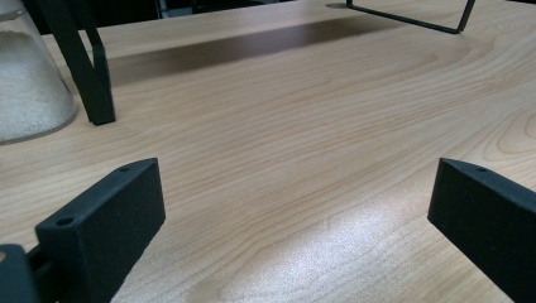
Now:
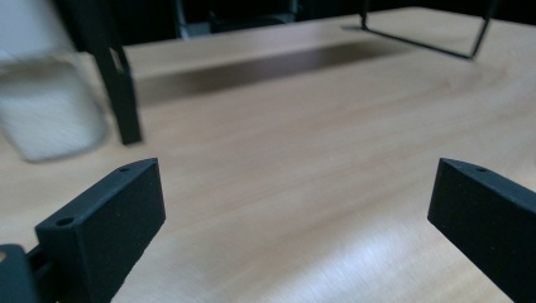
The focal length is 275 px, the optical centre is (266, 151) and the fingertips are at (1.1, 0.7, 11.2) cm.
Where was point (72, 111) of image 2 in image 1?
[35, 89]
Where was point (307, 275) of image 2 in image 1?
[293, 251]
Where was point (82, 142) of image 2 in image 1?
[48, 122]
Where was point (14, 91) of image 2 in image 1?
out of view
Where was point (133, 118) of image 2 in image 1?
[106, 98]
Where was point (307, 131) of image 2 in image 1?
[293, 107]
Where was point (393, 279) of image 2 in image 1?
[384, 251]
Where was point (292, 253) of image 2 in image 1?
[276, 228]
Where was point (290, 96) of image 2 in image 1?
[275, 73]
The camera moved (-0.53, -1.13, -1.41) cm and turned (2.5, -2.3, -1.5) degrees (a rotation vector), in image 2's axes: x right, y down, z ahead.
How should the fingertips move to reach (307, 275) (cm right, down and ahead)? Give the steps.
In image 1: (293, 251)
Lens distortion: small
Without the rotation = (293, 251) rotated by (-2.5, 2.3, 1.5) degrees = (302, 266)
Parallax in y = 266 - 275 = -9 px, too small to triangulate
Depth by eye ≈ 15.8 cm
Right of the camera = (x - centre x) × depth / focal length = (307 - 266) × 15.8 / 275 = 2.4 cm
Down from the camera = (y - centre y) × depth / focal length = (275 - 151) × 15.8 / 275 = 7.1 cm
From the fingertips = (right, down, depth) - fingertips = (2.4, 7.1, 15.8) - (1.1, 0.7, 11.2) = (1.3, 6.4, 4.6) cm
Between the fingers? no
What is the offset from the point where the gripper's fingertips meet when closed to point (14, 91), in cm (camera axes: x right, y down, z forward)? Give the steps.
In image 1: out of view, so can't triangulate
Depth by eye ≈ 22.8 cm
Right of the camera ≈ -21.2 cm
Down from the camera ≈ -5.0 cm
From the fingertips = (right, down, depth) - fingertips = (-21.2, -5.0, 22.8) - (1.1, 0.7, 11.2) = (-22.3, -5.7, 11.6) cm
Between the fingers? no
